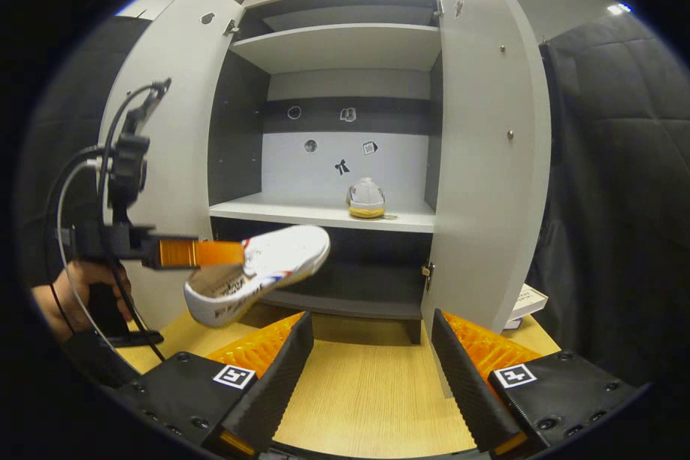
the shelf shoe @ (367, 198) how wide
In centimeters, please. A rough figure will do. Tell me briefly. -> I'd estimate 7 centimetres.
